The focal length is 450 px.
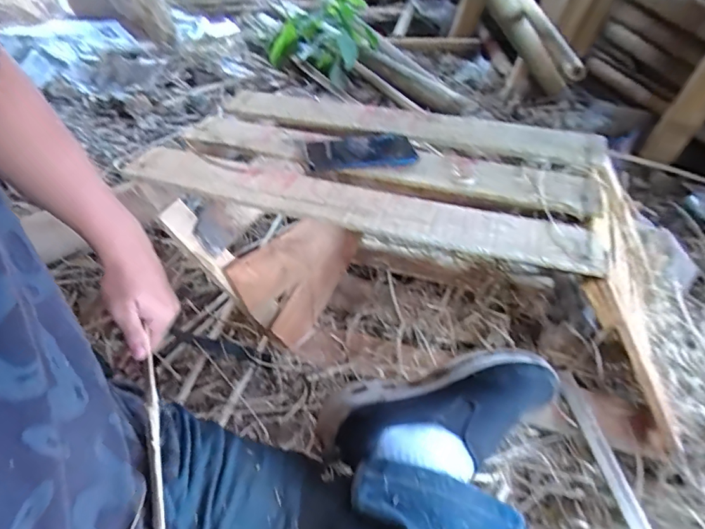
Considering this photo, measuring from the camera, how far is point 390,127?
2.354 ft

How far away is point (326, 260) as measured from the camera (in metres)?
0.853

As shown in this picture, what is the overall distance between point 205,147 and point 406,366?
0.457m

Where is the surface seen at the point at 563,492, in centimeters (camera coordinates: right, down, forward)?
(29.3, 31.5, 62.9)

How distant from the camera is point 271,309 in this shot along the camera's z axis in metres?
0.737

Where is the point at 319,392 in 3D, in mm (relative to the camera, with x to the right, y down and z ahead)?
(-53, 207, 734)

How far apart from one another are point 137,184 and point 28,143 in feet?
0.576

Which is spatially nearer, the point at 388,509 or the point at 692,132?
the point at 388,509

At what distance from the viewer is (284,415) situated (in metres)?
0.703

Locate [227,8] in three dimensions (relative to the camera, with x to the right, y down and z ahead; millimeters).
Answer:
(-575, -1181, 2098)

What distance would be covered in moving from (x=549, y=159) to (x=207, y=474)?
1.913ft

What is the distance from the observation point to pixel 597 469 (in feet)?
2.046

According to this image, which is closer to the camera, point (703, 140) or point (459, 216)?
point (459, 216)

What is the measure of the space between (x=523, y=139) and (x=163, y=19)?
1.599 metres

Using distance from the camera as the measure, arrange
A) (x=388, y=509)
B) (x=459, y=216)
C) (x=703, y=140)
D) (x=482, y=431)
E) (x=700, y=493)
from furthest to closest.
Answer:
(x=703, y=140), (x=700, y=493), (x=459, y=216), (x=482, y=431), (x=388, y=509)

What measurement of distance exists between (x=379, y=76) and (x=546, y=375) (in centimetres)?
123.8

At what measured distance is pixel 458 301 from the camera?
2.751 feet

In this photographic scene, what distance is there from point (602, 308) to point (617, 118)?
115.5 cm

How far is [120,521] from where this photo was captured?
32.5 cm

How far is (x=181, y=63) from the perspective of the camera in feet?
5.405

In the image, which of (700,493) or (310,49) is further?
(310,49)

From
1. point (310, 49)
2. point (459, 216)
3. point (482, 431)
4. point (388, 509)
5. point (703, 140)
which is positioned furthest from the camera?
point (310, 49)

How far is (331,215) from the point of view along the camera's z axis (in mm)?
548
